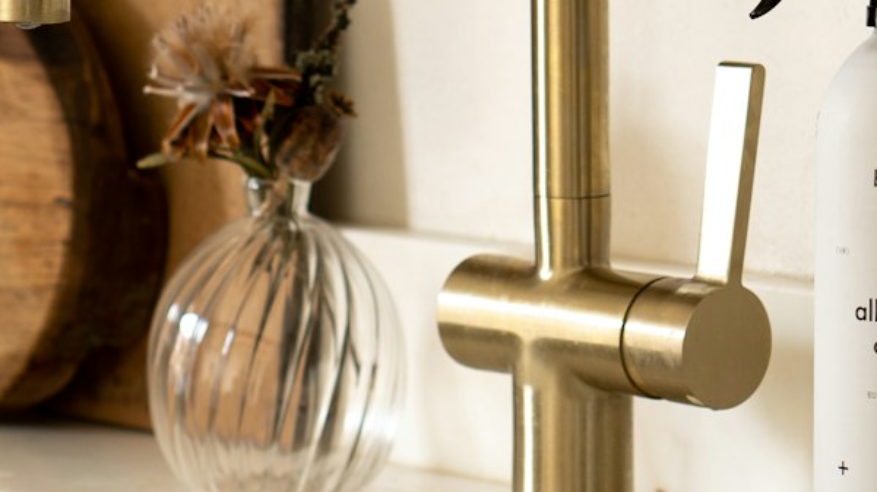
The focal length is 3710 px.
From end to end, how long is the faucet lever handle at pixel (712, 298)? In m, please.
0.12 m
